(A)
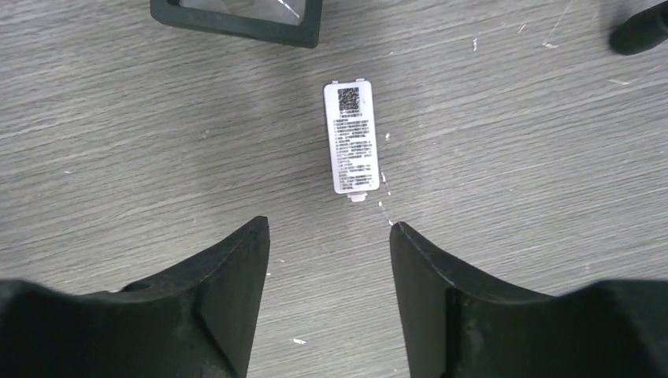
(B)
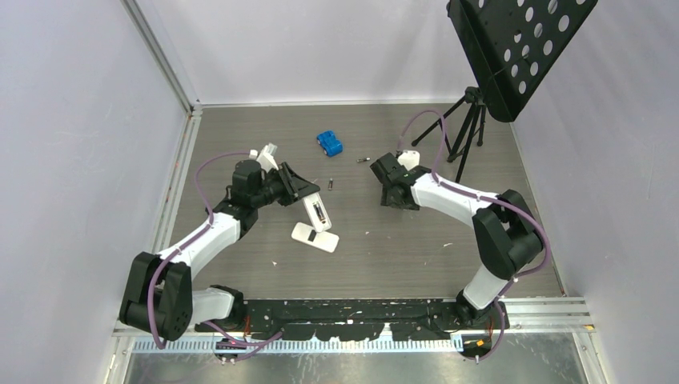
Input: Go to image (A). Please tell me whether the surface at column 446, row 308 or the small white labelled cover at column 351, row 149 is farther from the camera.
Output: The small white labelled cover at column 351, row 149
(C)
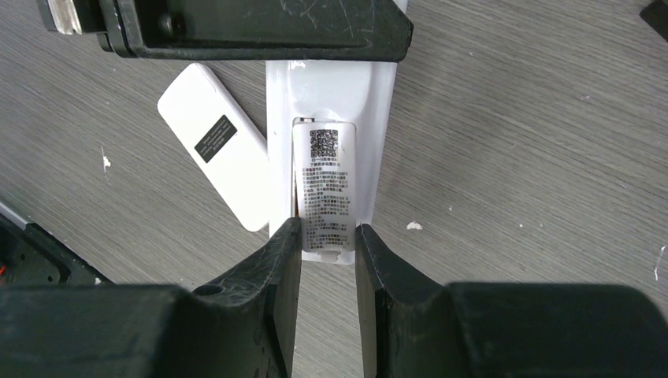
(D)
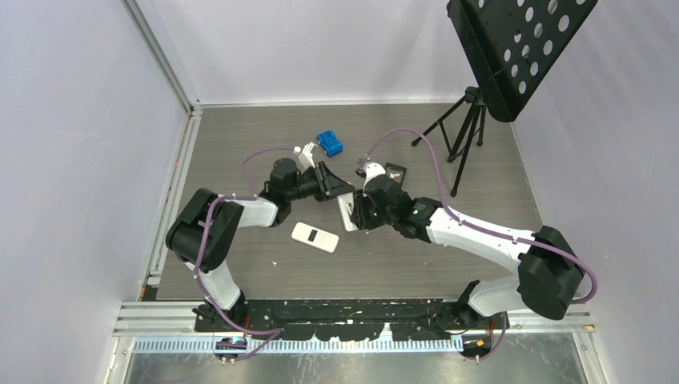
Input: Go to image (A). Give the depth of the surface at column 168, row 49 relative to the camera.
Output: 16.0 centimetres
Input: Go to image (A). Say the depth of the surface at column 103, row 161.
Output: 17.1 centimetres
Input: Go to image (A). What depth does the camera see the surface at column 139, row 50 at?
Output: 15.8 centimetres
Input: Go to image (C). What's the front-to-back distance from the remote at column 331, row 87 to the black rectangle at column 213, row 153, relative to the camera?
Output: 13.0 centimetres
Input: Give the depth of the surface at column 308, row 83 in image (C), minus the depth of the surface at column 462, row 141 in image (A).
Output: -5.8 centimetres
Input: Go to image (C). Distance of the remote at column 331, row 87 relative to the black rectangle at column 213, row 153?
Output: 16.0 centimetres
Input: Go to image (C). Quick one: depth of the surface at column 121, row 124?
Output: 30.2 centimetres
